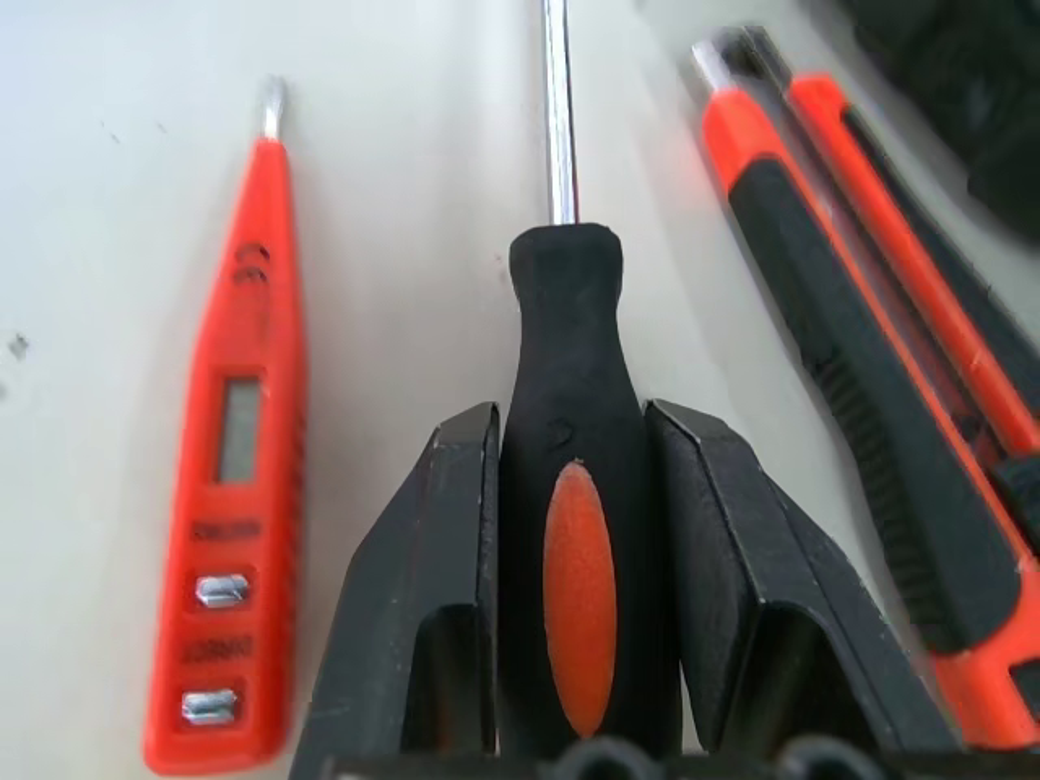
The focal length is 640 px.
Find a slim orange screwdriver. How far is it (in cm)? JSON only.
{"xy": [221, 673], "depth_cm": 7.8}
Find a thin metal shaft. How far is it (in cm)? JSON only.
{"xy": [564, 174], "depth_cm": 12.4}
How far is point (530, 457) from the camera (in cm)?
8.3
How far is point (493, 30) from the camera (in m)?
0.140
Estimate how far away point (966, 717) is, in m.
0.084
